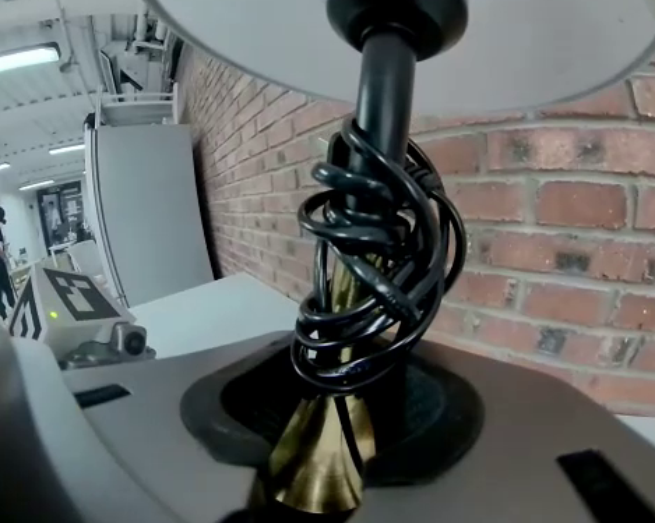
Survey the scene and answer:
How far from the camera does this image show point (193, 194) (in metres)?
1.01

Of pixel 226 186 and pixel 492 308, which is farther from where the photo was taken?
pixel 226 186

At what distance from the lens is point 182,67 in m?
1.24

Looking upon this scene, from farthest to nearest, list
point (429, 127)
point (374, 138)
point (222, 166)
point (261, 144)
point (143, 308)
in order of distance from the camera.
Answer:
point (222, 166)
point (143, 308)
point (261, 144)
point (429, 127)
point (374, 138)

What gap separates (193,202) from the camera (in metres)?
1.02

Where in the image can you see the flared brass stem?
(310, 466)

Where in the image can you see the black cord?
(372, 274)

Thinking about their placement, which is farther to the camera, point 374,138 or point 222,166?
point 222,166

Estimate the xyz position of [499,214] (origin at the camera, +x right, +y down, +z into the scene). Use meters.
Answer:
(0.204, -0.049, 0.203)

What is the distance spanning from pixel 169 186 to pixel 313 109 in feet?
3.25

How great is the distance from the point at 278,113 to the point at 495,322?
1.964 ft

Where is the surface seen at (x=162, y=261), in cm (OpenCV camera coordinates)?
(-88.6, 3.0, 98.4)

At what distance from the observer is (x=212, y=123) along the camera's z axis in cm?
79.5

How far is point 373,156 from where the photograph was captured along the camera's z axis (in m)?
0.06

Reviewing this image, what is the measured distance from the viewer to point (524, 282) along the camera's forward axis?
203 mm

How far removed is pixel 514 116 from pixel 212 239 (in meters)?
1.44

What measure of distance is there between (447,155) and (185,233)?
123.7 centimetres

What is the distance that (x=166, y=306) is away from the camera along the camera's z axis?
65.5cm

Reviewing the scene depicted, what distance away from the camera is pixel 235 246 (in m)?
0.92
